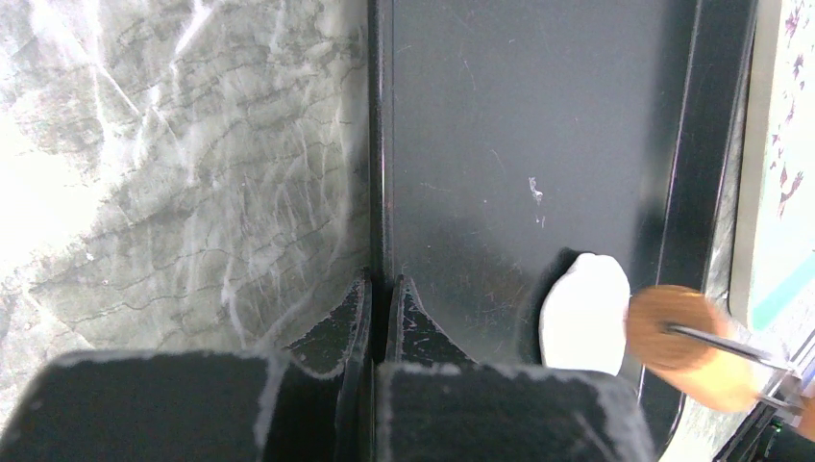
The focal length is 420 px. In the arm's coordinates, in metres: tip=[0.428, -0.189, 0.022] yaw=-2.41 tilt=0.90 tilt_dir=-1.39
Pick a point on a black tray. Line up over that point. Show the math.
Black tray: at (567, 93)
Where the gripper would land: (375, 276)
Gap right in the picture ≈ 0.101 m
Gap up in the picture ≈ 0.077 m
Picture right, in the arm's axes = (cos(yaw), sin(yaw)) = (cos(-2.41), sin(-2.41)) = (-0.744, -0.668)
Picture up, in the arm's axes = (-sin(yaw), cos(yaw)) = (0.668, -0.744)
Move = gap right · picture right + gap up · picture up = 0.101 · (-0.744, -0.668) + 0.077 · (0.668, -0.744) = (-0.024, -0.125) m
New position = tip + move = (0.428, -0.189) + (-0.024, -0.125) = (0.404, -0.314) m
Distance to move = √((-0.024)² + (-0.125)²) = 0.127 m
Lined up to begin with (within 0.02 m)? 0.127 ≥ 0.02, so no
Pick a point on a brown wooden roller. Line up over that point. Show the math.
Brown wooden roller: at (708, 372)
Where the gripper would land: (375, 276)
Gap right in the picture ≈ 0.078 m
Gap up in the picture ≈ -0.024 m
Picture right, in the arm's axes = (cos(yaw), sin(yaw)) = (cos(-2.41), sin(-2.41)) = (-0.744, -0.668)
Picture up, in the arm's axes = (-sin(yaw), cos(yaw)) = (0.668, -0.744)
Move = gap right · picture right + gap up · picture up = 0.078 · (-0.744, -0.668) + (-0.024) · (0.668, -0.744) = (-0.074, -0.034) m
New position = tip + move = (0.428, -0.189) + (-0.074, -0.034) = (0.354, -0.223) m
Distance to move = √((-0.074)² + (-0.034)²) = 0.081 m
Lined up to begin with (within 0.02 m)? 0.081 ≥ 0.02, so no
